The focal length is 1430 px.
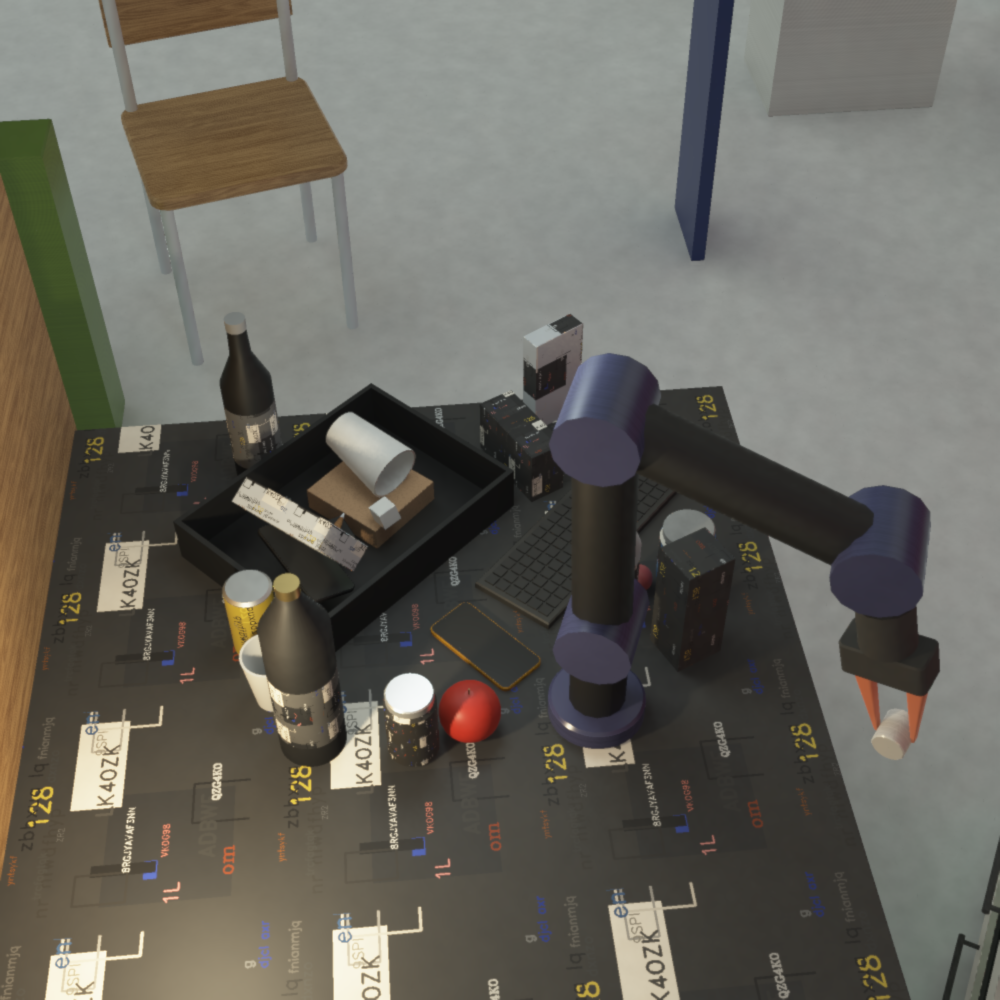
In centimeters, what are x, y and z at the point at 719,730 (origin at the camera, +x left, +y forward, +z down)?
(-28.9, 188.6, 30.3)

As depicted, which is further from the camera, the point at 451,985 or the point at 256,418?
the point at 256,418

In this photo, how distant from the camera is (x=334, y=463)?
2.239 meters

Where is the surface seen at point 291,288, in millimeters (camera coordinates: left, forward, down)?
(520, 3577, -528)

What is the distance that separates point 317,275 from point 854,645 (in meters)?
2.257

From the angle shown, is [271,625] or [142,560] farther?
[142,560]

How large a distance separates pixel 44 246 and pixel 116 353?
24.48 inches

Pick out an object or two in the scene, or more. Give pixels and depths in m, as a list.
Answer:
- phone [307, 565]: 2.005 m
- bottle [302, 675]: 1.715 m

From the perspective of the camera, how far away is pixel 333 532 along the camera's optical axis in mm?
1922

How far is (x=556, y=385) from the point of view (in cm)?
225.4

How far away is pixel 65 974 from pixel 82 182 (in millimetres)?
2741

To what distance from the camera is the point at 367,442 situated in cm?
209.1

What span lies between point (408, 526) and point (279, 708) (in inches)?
17.67

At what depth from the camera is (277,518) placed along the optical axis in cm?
196.2

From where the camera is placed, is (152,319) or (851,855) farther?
(152,319)

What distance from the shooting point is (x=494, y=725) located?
1.845m

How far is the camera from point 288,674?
1712mm

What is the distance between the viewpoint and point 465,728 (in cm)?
182.8
